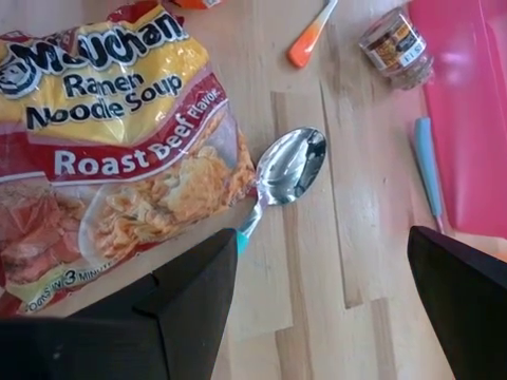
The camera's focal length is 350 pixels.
the ramen packet seen at [100, 158] position wrt fingertips (mm; positive means left and up and forward):
88, 19, 34
